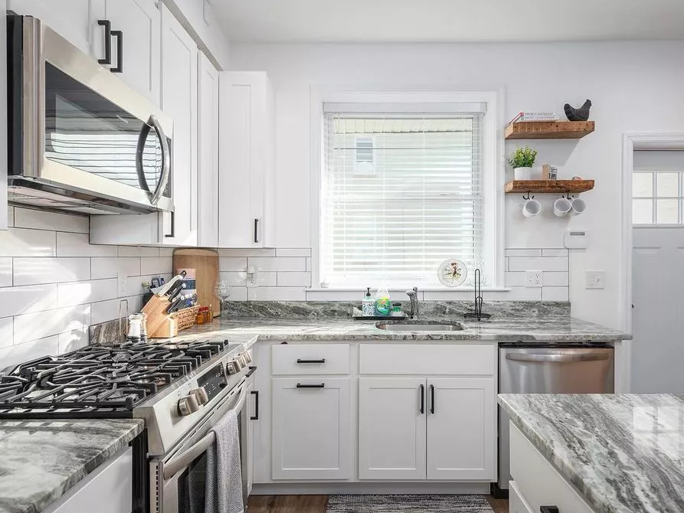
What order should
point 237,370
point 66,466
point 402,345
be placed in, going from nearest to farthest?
point 66,466
point 237,370
point 402,345

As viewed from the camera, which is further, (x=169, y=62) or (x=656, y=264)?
(x=656, y=264)

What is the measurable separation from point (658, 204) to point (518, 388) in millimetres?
1739

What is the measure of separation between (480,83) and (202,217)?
1.95 m

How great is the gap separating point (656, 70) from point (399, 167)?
1.75 m

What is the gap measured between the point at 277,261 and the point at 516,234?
5.12 feet

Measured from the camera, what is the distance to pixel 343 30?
310cm

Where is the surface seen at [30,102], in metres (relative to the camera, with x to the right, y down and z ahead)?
(-0.73, -0.36, 1.22)

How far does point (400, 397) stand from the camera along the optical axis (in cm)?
261

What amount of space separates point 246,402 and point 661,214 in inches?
114

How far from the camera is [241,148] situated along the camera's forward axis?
301 cm

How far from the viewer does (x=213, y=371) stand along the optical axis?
187 centimetres

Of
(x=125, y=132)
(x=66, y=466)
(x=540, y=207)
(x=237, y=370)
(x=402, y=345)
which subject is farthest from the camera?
(x=540, y=207)

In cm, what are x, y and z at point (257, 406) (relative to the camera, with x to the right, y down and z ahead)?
(-44, 78, 264)

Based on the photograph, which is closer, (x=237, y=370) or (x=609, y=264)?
(x=237, y=370)

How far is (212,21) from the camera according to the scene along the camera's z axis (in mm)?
2892

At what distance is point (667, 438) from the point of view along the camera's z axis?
3.30 ft

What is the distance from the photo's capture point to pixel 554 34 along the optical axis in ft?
10.2

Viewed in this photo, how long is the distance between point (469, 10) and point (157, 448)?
2.67 metres

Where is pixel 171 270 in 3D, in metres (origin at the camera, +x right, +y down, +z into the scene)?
(-1.00, 0.08, 3.03)

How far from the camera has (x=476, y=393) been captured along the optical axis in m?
2.59

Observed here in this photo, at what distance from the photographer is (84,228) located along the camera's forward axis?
2.16 m

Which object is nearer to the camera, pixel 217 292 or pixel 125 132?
pixel 125 132
